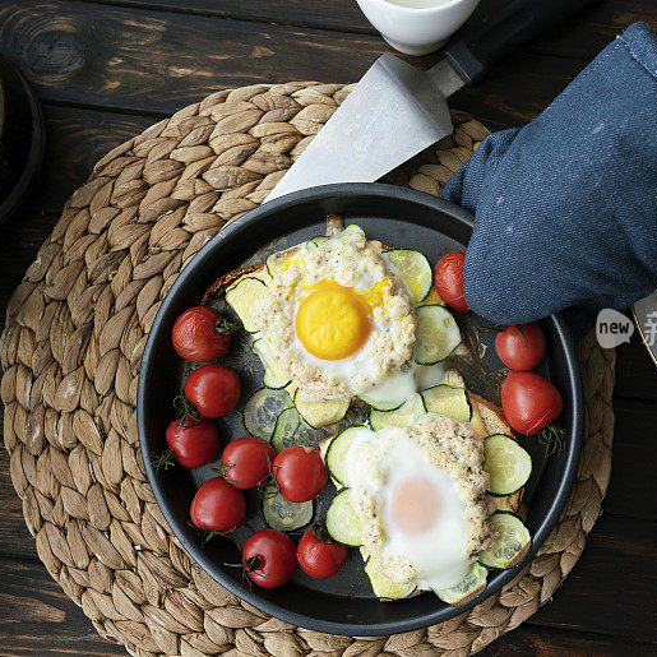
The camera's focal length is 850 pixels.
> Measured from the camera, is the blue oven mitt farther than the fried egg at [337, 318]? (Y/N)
N
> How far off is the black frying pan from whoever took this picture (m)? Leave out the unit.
0.494
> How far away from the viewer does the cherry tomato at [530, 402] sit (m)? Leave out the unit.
0.466
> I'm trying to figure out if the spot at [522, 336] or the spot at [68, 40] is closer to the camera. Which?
spot at [522, 336]
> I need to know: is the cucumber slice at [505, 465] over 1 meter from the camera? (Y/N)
N
